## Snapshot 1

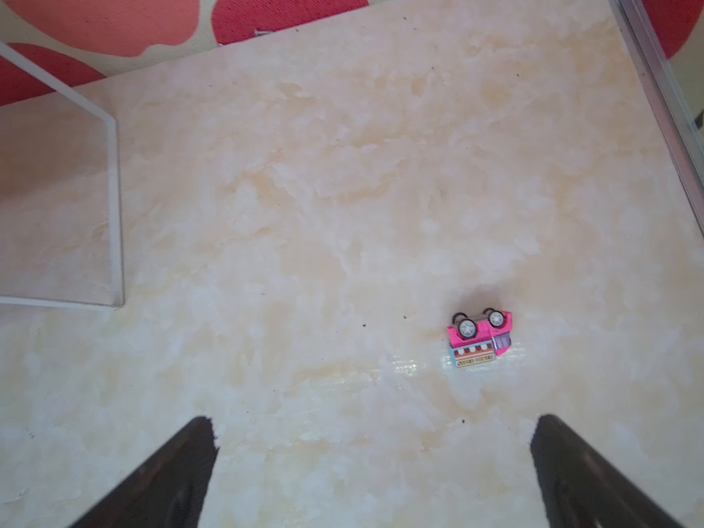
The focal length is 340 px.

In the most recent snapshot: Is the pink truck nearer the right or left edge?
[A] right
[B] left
[A]
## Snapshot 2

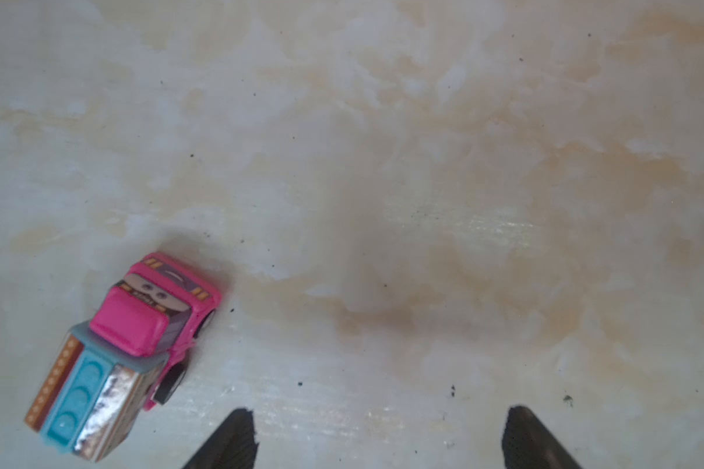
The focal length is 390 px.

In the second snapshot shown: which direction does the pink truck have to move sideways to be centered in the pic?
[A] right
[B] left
[A]
